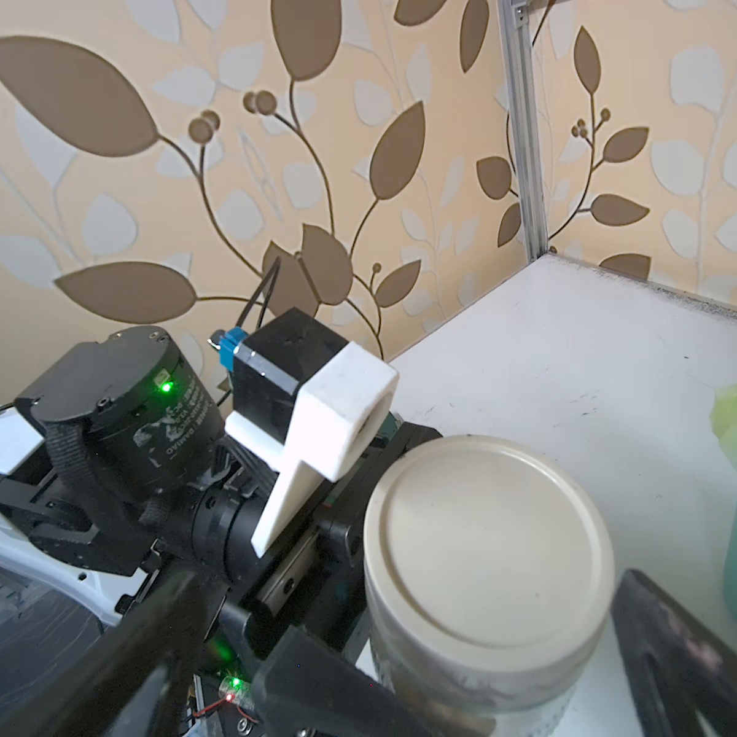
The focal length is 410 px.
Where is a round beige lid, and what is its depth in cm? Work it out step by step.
Position in the image: (489, 556)
Edge pixels: (365, 555), (612, 555)
Size in pixels = 612 - 365 = 247 px
True size ~ 7.6 cm
Depth = focal length * true size / size in pixels = 410 * 7.6 / 247 = 12.6 cm
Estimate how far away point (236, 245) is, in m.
0.598
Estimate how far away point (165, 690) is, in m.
0.086
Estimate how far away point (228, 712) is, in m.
0.391
